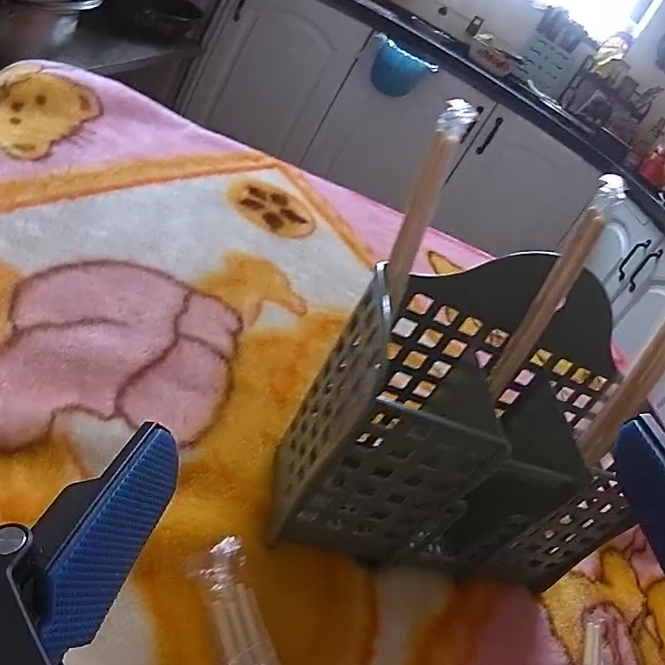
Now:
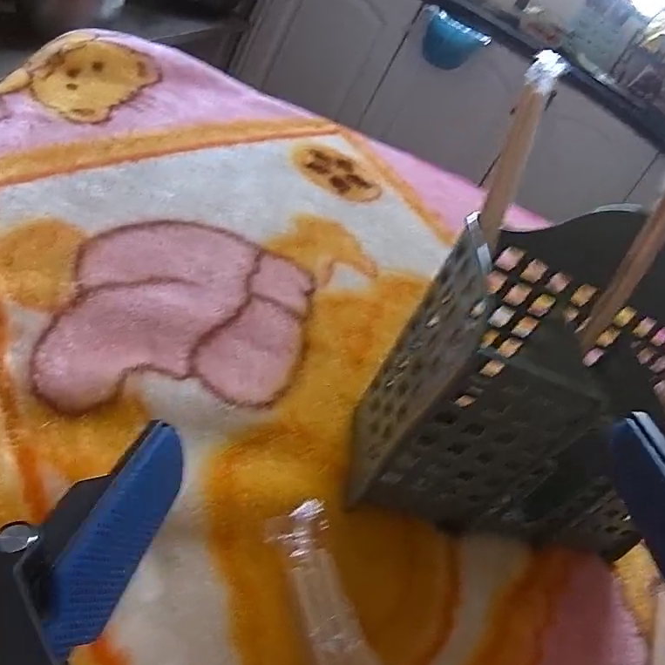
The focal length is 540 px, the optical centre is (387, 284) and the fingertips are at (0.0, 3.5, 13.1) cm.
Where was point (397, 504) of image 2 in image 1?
[316, 540]
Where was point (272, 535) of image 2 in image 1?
[193, 570]
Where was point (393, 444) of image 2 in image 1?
[305, 485]
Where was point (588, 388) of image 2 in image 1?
[491, 433]
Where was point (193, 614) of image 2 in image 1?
[121, 644]
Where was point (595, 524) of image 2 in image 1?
[518, 558]
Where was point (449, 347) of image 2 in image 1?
[352, 394]
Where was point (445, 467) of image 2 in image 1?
[359, 507]
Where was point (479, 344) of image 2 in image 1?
[379, 393]
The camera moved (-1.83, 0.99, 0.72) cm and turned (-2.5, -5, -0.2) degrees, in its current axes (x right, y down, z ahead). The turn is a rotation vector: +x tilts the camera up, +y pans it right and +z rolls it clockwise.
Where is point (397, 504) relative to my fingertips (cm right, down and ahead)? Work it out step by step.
Same point in image 1: (316, 540)
Lens distortion: too large to triangulate
Estimated depth ≈ 23.1 cm
Right of the camera ≈ 0.4 cm
Down from the camera ≈ 10.0 cm
Offset = (right, down, depth) − fingertips = (0.4, 10.0, 23.1) − (0.0, 3.5, 13.1) = (0.4, 6.5, 10.0) cm
Between the fingers? no
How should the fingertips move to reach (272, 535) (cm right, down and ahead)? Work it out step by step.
Same point in image 1: (193, 570)
Lens distortion: too large to triangulate
Estimated depth ≈ 19.7 cm
Right of the camera ≈ -4.7 cm
Down from the camera ≈ 10.1 cm
Offset = (right, down, depth) − fingertips = (-4.7, 10.1, 19.7) − (0.0, 3.5, 13.1) = (-4.7, 6.6, 6.6) cm
Between the fingers? no
